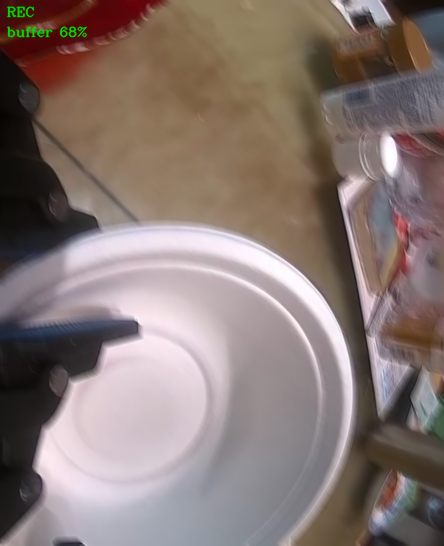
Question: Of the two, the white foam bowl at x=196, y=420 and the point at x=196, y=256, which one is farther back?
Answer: white foam bowl at x=196, y=420

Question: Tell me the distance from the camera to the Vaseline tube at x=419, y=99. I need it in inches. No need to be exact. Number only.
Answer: 9

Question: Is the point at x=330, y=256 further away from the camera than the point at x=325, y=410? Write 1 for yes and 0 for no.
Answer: 1

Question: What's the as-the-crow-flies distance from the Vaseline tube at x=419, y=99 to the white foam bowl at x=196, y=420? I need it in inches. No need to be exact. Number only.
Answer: 10

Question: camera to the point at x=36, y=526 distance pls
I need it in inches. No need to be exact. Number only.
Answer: 4

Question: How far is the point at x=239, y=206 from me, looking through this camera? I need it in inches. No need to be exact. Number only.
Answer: 11

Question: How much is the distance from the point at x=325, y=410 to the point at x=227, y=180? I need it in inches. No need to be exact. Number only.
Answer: 7

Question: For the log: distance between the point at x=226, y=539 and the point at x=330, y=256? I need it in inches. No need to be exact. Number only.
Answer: 11

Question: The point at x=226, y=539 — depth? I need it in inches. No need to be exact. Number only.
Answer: 5

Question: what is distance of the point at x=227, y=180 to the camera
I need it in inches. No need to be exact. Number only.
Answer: 10

